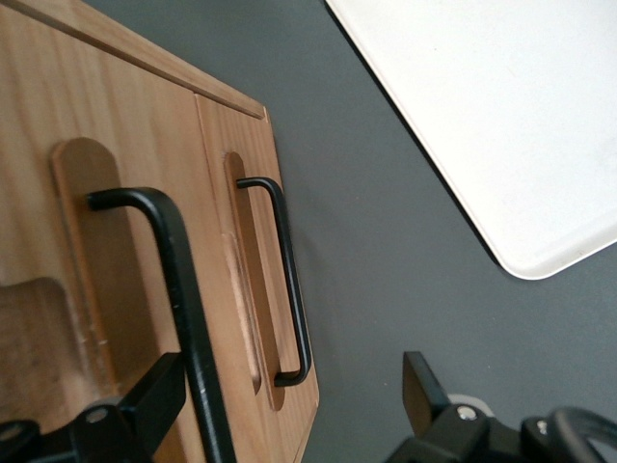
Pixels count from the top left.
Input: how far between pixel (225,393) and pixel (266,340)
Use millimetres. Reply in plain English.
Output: Taking depth into account, pixel (225,393) and pixel (266,340) are 73 millimetres apart.
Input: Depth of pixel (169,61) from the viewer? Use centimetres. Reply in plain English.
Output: From the lens, pixel (169,61) is about 21.9 centimetres away.
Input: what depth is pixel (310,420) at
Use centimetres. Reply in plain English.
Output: Pixel (310,420) appears at a camera distance of 39.7 centimetres.
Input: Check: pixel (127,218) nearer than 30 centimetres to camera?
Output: Yes
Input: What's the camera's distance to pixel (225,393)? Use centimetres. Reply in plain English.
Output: Pixel (225,393) has a depth from the camera of 22.5 centimetres.
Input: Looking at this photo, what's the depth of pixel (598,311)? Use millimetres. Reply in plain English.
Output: The distance from the camera to pixel (598,311) is 373 millimetres.
